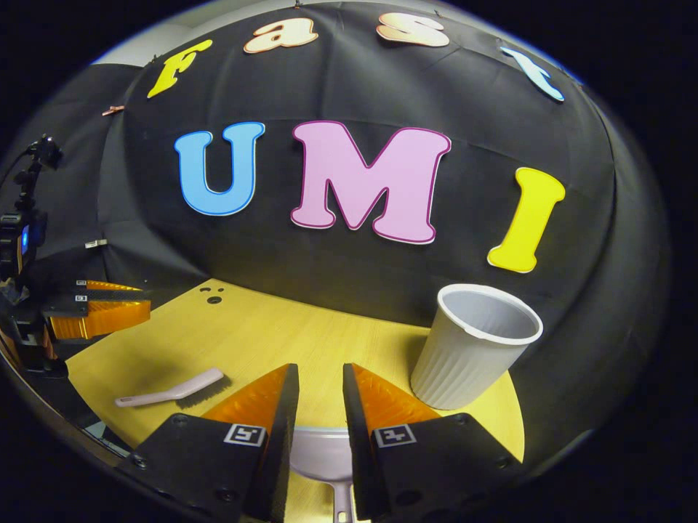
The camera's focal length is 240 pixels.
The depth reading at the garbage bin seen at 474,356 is 30.3 cm.
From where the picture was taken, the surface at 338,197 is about 52.7 cm away.
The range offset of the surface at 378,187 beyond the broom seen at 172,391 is 21.3 cm.
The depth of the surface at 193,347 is 47.3 cm.
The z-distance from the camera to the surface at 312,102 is 41.6 cm.
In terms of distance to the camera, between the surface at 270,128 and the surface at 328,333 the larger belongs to the surface at 328,333.
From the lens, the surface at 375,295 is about 66.1 cm away.
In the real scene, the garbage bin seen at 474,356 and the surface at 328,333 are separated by 43.3 cm, point to point.
